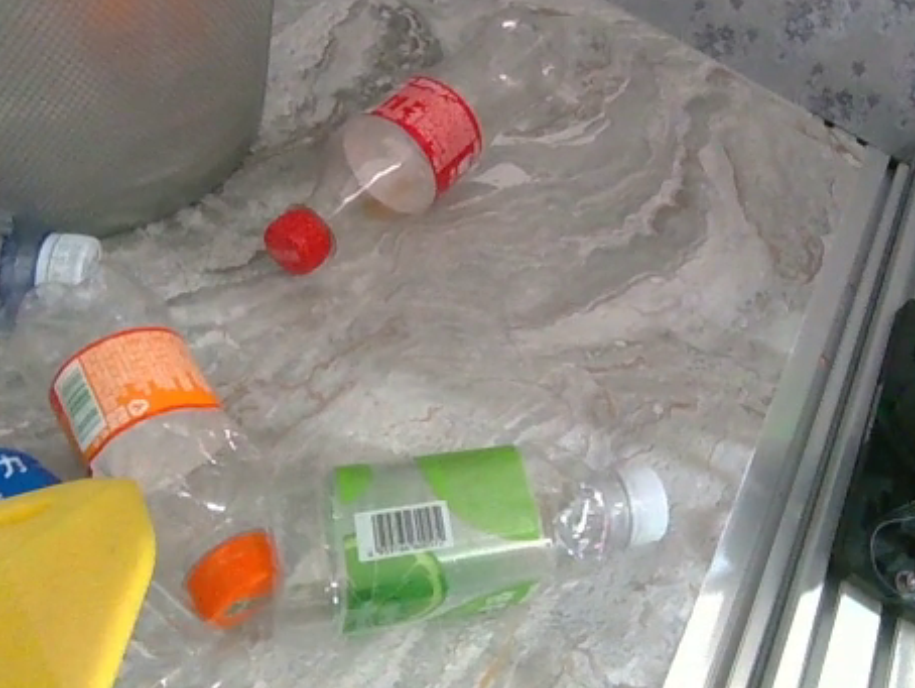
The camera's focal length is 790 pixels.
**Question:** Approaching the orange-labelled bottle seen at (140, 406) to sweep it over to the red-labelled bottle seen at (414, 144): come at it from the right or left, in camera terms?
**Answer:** Left.

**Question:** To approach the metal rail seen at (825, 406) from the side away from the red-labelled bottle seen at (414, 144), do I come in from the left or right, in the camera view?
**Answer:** Right.

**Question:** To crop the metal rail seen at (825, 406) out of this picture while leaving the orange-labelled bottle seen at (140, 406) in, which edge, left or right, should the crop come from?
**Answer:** Right.

